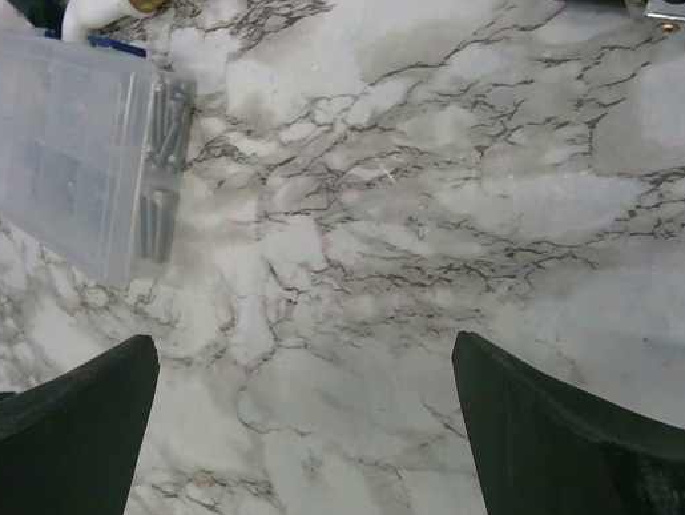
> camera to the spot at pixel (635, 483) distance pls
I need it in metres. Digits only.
0.062
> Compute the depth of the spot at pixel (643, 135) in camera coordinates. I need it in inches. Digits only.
7.2
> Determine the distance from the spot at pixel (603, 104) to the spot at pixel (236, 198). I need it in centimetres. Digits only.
19.1
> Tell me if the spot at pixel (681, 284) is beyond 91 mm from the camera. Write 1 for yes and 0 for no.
1
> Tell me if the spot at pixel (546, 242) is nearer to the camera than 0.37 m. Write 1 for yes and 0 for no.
1
